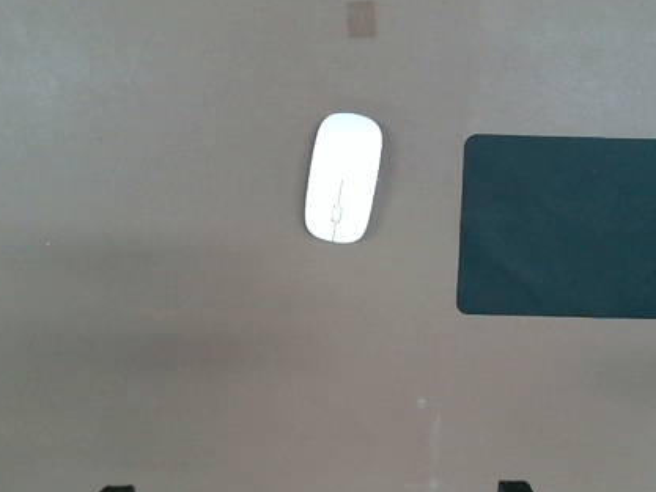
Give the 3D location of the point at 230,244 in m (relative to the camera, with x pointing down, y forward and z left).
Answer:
(-0.001, 0.562, 0.088)

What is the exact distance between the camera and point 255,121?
0.545 meters

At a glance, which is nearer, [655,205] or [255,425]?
[655,205]

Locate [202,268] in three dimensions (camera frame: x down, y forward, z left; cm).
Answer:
(2.1, 56.7, 11.5)

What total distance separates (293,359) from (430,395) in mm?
134

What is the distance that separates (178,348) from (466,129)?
333 millimetres

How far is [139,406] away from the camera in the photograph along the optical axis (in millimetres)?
592

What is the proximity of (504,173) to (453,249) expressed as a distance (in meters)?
0.080

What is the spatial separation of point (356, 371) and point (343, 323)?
1.93 inches

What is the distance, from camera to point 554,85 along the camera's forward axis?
521mm

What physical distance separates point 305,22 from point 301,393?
336mm

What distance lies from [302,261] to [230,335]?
9.9 cm

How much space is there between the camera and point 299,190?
0.551 m

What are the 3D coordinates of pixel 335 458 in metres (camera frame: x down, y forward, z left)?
(0.207, 0.588, -0.008)

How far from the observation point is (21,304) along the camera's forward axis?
0.584 metres

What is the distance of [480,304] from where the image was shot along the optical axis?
21.84 inches

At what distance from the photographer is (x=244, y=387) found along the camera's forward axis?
58.3cm

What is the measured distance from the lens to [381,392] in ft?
1.884

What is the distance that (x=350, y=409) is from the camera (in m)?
0.579

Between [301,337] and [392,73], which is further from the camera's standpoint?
[301,337]

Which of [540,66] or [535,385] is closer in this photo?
[540,66]
